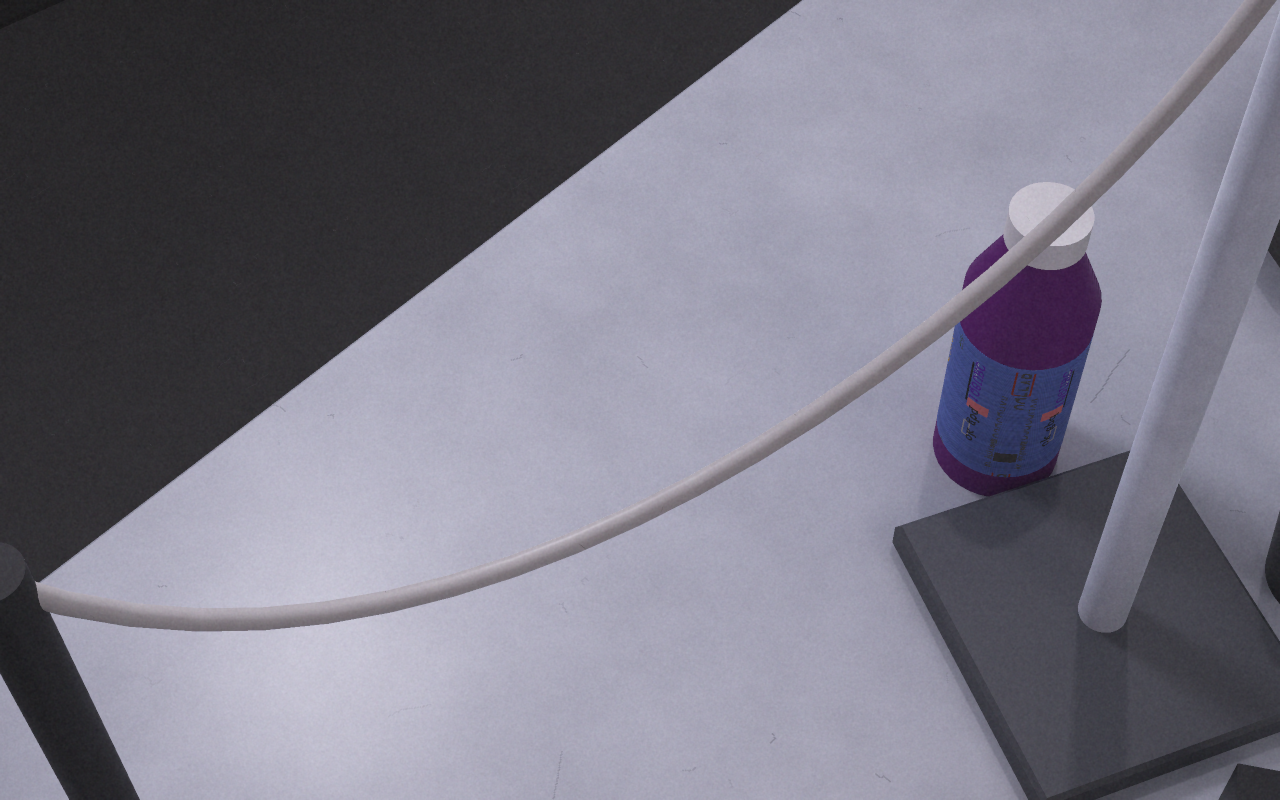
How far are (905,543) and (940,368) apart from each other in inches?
3.90

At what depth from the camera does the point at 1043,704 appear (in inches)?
28.95

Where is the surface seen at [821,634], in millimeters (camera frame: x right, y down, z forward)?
(70, 90, 770)

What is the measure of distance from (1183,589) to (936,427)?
0.117 m

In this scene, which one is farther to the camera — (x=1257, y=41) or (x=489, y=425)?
(x=1257, y=41)

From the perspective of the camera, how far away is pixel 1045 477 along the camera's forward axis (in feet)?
2.651

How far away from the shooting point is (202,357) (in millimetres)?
1901

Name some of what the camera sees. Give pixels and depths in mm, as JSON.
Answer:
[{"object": "bottle", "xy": [1019, 355], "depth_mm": 732}]

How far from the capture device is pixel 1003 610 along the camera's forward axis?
0.759 metres

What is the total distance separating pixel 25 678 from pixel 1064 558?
0.410m

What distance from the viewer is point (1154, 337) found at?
854mm

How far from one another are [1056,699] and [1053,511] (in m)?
0.083

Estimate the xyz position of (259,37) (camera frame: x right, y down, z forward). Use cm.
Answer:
(-40.9, -39.0, 215.6)

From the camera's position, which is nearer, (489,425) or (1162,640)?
(1162,640)

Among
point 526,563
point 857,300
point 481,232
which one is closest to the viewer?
point 526,563

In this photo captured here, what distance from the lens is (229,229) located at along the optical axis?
199.5 cm

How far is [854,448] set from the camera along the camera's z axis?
82.1 cm

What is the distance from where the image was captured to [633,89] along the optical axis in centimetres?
210.7
